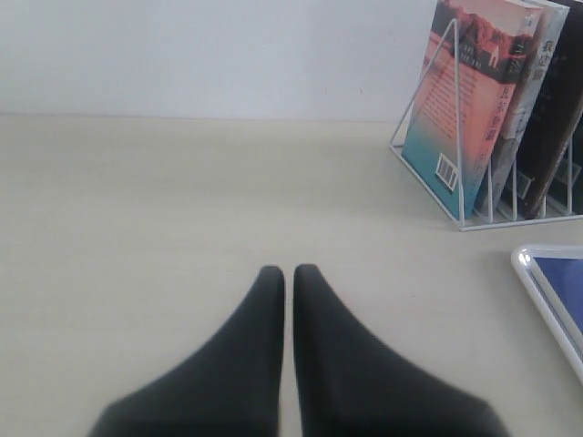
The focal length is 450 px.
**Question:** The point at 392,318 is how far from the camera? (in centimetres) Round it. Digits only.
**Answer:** 37

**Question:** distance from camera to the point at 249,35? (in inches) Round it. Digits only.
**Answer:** 25

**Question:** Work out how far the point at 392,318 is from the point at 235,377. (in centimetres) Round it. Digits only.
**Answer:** 32

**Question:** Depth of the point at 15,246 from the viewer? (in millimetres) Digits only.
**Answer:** 427

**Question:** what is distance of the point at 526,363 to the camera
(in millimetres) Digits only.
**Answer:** 330

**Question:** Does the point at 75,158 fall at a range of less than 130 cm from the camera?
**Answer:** Yes.

